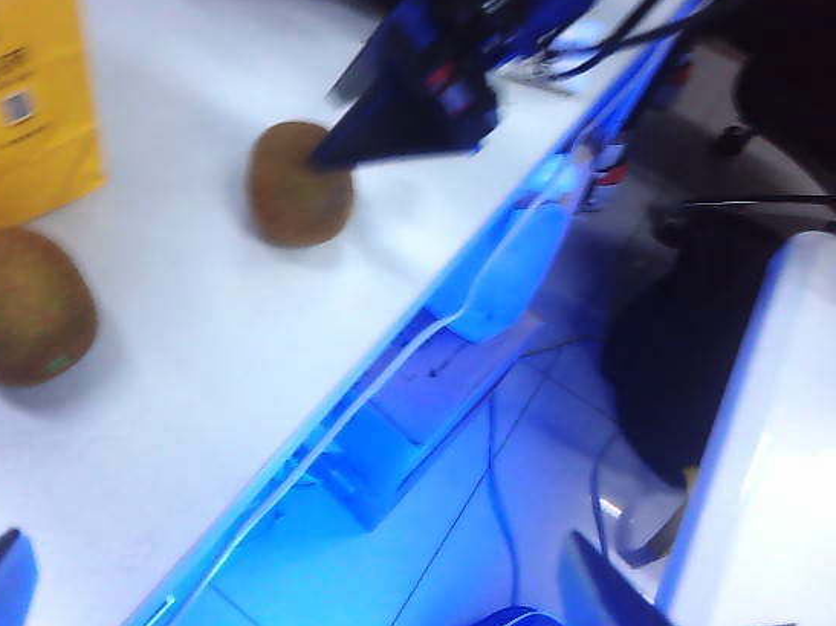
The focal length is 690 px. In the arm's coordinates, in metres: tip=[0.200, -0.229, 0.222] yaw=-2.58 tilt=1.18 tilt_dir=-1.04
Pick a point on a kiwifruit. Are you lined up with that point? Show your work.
Kiwifruit: pixel (16, 307)
Going straight down, the gripper lands: below the image
Gap right in the image: about -0.121 m
Gap up in the image: about 0.132 m
Image right, in the arm's axes = (cos(yaw), sin(yaw)) = (cos(-2.58), sin(-2.58)) = (-0.846, -0.533)
Image up, in the arm's axes = (-sin(yaw), cos(yaw)) = (0.533, -0.846)
Move = gap right * image right + gap up * image up = -0.121 * (-0.846, -0.533) + 0.132 * (0.533, -0.846) = (0.173, -0.047) m
Goal = tip + move = (0.200, -0.229) + (0.173, -0.047) = (0.373, -0.276) m
Length of the move = sqrt(0.173^2 + (-0.047)^2) = 0.179 m
Lined up (within 0.02 m)? 0.179 >= 0.02, so no
